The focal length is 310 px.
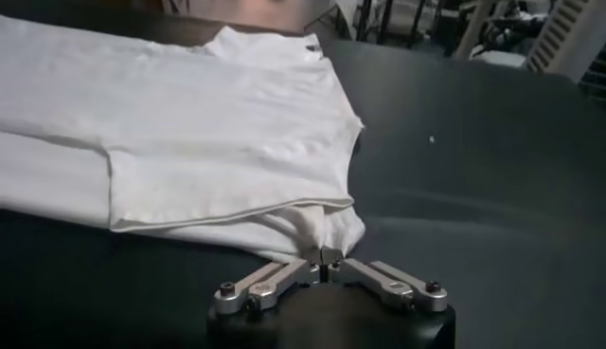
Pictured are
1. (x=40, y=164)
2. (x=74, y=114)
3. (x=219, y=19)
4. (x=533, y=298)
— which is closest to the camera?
(x=533, y=298)

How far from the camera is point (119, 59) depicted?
0.44 meters

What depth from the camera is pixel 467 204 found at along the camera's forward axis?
0.29 metres

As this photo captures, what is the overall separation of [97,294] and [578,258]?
1.210 feet

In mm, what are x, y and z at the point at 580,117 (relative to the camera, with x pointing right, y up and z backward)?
(411, 92, -459)

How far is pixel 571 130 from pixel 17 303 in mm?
609

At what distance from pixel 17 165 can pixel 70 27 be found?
1.203 feet

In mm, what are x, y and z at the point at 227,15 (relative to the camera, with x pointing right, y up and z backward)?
(-832, 1755, -3330)

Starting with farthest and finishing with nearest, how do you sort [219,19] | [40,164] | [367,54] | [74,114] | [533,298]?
[219,19]
[367,54]
[74,114]
[40,164]
[533,298]

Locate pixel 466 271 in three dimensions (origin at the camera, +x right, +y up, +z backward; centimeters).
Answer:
(12.4, -7.1, -23.8)

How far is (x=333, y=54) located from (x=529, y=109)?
1.038ft

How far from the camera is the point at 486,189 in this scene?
1.024 ft

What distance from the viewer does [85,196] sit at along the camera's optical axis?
24.6cm

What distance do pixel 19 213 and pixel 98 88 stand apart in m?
0.19

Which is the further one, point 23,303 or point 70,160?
point 70,160

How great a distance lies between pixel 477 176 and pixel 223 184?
259 mm

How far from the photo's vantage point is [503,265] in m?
0.25

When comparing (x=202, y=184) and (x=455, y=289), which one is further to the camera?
(x=202, y=184)

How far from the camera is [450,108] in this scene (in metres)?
0.43

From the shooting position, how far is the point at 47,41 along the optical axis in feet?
1.50

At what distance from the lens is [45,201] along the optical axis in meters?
0.24

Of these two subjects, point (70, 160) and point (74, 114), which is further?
point (74, 114)

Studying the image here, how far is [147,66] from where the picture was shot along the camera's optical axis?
1.389 ft
